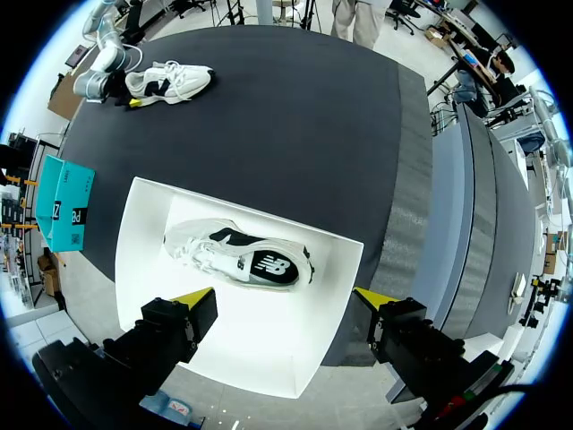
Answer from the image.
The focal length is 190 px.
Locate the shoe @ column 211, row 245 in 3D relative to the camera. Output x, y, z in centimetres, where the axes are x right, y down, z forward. [-11.9, 4.3, 29.0]
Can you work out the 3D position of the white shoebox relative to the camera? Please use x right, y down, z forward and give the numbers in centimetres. [-4.4, 28.7, 36.2]
